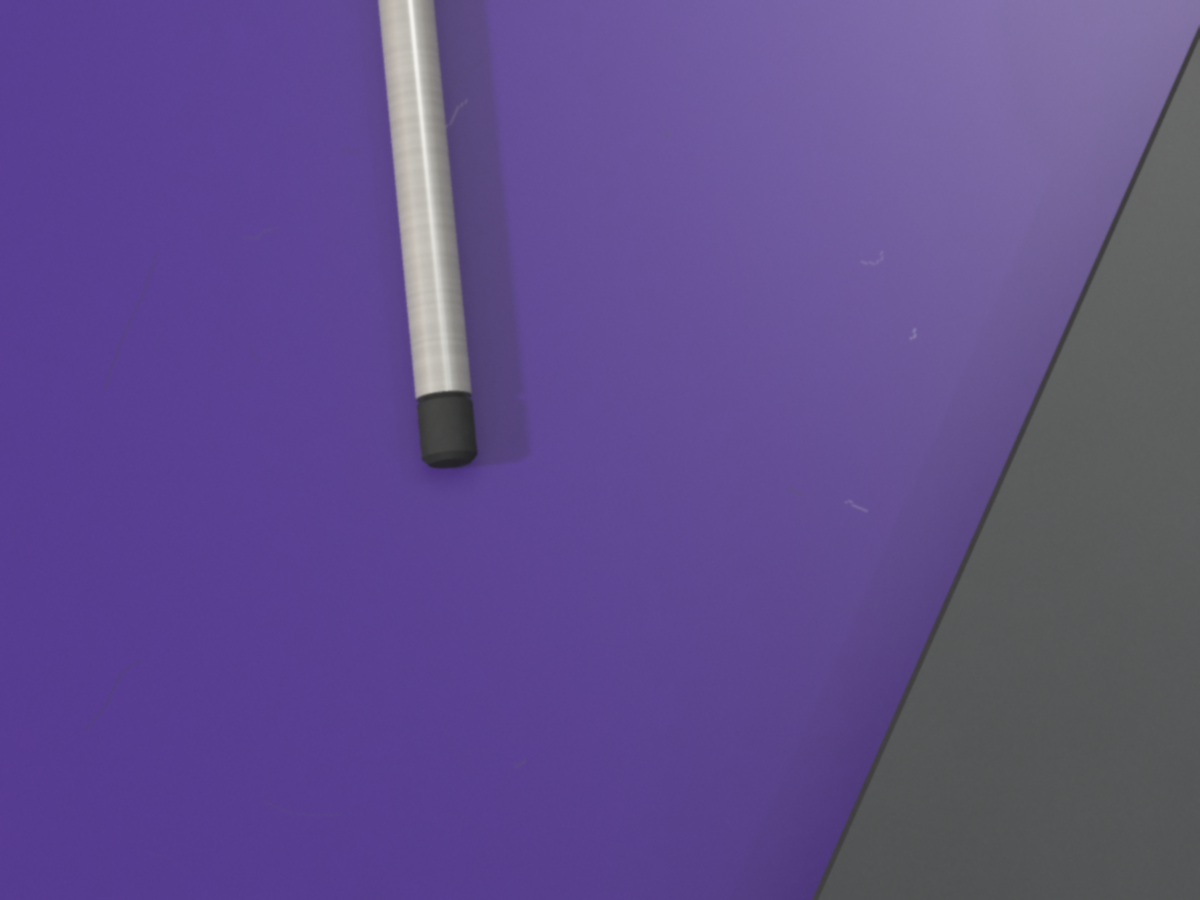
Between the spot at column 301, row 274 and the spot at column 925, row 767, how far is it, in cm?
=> 12.5
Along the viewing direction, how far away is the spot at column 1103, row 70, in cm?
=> 79.2
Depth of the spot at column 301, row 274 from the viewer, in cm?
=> 78.4
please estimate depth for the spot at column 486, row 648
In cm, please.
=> 77.2
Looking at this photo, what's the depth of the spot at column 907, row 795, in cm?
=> 73.6
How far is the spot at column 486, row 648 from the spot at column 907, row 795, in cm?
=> 7.3
